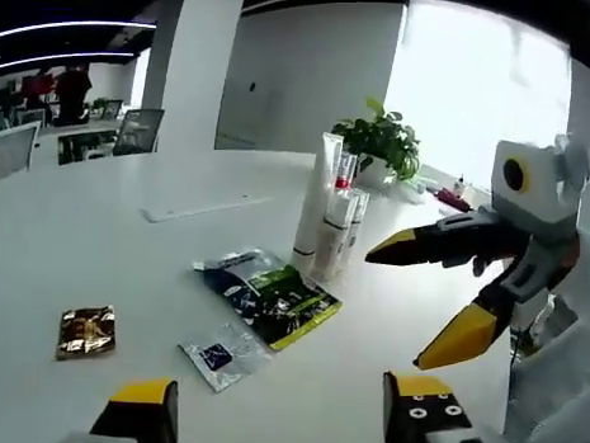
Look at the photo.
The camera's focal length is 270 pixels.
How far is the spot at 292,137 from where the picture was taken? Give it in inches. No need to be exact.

approx. 120in

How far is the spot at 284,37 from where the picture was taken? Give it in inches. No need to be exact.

approx. 112in

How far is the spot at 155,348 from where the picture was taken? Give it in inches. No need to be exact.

approx. 8in

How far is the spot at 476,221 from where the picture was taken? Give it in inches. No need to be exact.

approx. 8in

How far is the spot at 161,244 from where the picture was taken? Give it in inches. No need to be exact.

approx. 14in

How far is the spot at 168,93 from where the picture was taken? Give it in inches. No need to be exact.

approx. 91in

